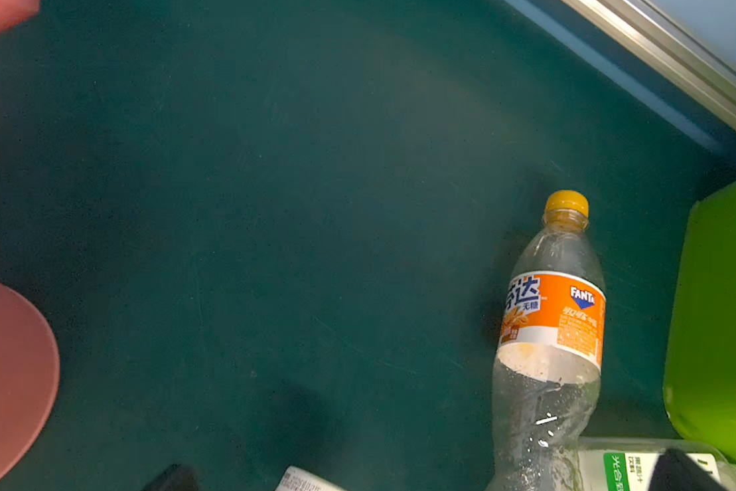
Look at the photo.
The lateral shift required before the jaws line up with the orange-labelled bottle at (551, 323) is eight centimetres to the right.
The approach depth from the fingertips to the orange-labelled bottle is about fourteen centimetres.
